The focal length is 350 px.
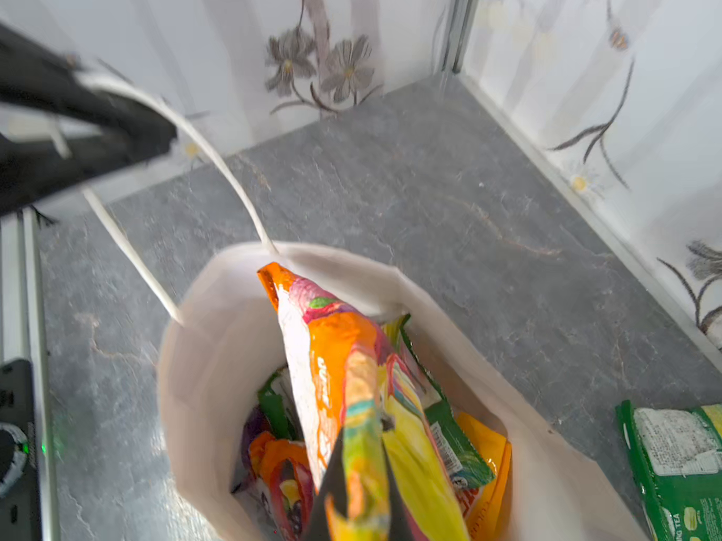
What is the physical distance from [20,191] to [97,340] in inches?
15.64

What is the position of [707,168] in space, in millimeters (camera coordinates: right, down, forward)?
(376, -105, 383)

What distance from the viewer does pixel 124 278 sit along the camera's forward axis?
18.70 inches

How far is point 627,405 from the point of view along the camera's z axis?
38.1 cm

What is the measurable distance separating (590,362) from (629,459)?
0.093m

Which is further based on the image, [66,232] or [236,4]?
[66,232]

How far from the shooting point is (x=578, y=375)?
42.0cm

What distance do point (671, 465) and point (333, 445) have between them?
0.426 metres

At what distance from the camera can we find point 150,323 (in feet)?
1.478

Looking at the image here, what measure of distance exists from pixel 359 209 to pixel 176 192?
0.280 meters

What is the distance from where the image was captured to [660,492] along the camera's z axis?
13.69 inches

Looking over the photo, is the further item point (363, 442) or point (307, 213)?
point (307, 213)

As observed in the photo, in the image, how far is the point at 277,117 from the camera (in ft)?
1.934

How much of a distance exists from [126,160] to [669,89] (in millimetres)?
516

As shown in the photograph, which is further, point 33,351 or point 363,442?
point 33,351

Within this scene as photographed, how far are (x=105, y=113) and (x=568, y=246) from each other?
0.520m

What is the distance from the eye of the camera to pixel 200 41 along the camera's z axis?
1.458 ft

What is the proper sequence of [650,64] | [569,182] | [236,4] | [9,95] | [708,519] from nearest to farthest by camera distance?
1. [9,95]
2. [708,519]
3. [650,64]
4. [236,4]
5. [569,182]

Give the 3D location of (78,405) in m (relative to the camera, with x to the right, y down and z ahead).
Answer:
(-0.322, 0.143, 0.415)

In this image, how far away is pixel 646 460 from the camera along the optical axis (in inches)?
13.95

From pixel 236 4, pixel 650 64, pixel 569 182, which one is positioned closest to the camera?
pixel 650 64

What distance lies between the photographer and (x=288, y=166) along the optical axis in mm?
545

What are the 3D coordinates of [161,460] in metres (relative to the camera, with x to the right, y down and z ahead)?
(-0.212, 0.189, 0.393)
